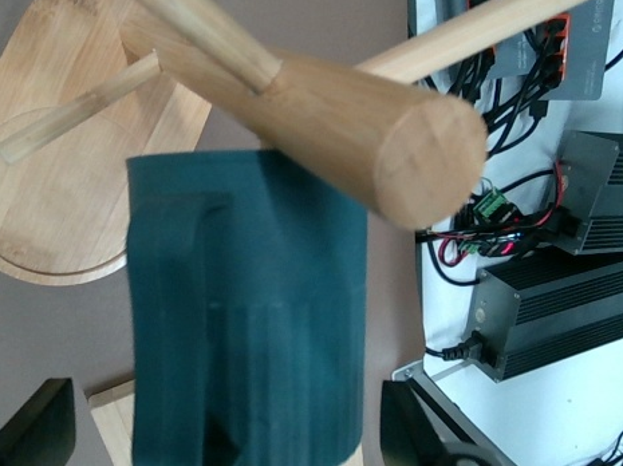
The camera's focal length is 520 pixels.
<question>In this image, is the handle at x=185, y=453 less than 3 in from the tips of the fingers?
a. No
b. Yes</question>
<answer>b</answer>
